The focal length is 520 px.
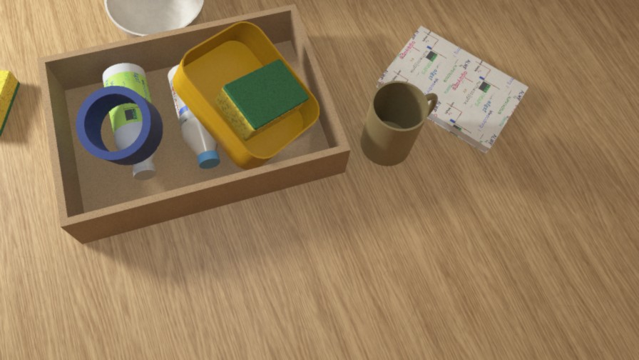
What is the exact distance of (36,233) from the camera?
713mm

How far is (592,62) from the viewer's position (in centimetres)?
88.5

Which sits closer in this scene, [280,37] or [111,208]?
[111,208]

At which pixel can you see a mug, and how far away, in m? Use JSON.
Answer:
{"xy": [397, 113], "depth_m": 0.785}

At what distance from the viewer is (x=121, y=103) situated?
718mm

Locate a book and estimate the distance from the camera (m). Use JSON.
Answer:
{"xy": [458, 87], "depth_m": 0.827}

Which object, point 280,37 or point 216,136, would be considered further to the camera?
point 280,37

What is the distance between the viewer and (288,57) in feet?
2.786

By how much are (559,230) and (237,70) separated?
0.524m

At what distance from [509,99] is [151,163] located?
1.809 ft

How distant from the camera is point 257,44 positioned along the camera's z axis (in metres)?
0.763

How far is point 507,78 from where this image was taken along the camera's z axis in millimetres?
840

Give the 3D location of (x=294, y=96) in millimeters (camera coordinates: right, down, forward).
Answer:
(-35, -118, 734)

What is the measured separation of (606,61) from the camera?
888 millimetres

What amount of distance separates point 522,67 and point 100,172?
687 mm

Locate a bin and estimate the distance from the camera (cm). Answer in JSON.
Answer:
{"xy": [225, 67], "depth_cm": 75.5}

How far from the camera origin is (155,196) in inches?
26.21

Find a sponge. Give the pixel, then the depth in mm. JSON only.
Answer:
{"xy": [261, 98], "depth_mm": 702}

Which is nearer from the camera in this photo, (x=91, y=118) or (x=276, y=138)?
(x=91, y=118)

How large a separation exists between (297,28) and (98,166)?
35.5 centimetres

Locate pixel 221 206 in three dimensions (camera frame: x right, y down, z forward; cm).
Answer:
(-14.0, 3.7, 74.4)
